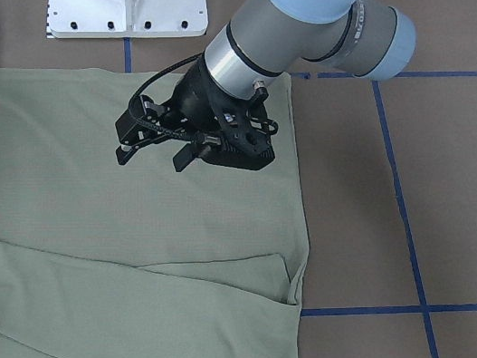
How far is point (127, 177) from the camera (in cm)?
91.8
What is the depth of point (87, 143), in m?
0.94
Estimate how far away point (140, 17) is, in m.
1.02
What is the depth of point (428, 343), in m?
0.84
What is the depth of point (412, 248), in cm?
89.5
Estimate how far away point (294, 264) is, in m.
0.87
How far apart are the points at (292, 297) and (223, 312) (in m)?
0.10
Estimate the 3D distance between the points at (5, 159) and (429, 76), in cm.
69.2
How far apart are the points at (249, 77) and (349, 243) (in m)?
0.36
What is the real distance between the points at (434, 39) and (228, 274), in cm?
57.4
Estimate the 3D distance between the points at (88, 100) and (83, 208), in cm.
18.9
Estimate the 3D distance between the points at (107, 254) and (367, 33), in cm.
44.3
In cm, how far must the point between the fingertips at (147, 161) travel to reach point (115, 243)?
14.4
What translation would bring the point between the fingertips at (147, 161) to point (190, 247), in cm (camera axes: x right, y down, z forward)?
5.6, 11.0, 8.6
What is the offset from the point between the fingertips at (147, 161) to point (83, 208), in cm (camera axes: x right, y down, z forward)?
-9.6, 5.5, 10.4
